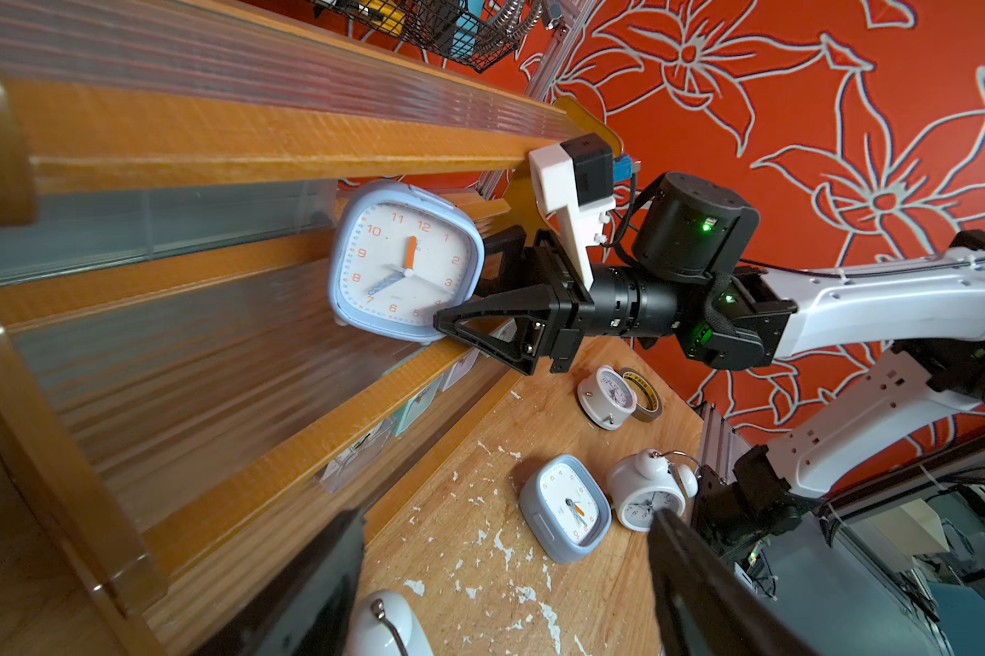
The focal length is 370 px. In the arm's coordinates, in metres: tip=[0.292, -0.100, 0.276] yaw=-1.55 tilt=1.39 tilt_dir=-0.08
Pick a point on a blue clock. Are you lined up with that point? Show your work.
Blue clock: at (405, 267)
Going straight down, the gripper lands: below the image
Offset right in the image ≈ -0.041 m
Offset up in the image ≈ 0.163 m
Image right, in the arm's axes = (cos(yaw), sin(yaw)) = (cos(-1.55), sin(-1.55)) = (0.021, -1.000)
Image up, in the arm's axes = (-sin(yaw), cos(yaw)) = (1.000, 0.021)
Move = offset right × image right + offset up × image up = -0.041 × (0.021, -1.000) + 0.163 × (1.000, 0.021) = (0.162, 0.044) m
Goal = tip + move = (0.292, -0.100) + (0.162, 0.044) = (0.454, -0.056) m
Length of the move = √(0.162² + 0.044²) = 0.168 m
Lined up (within 0.02 m)? 0.168 ≥ 0.02, so no
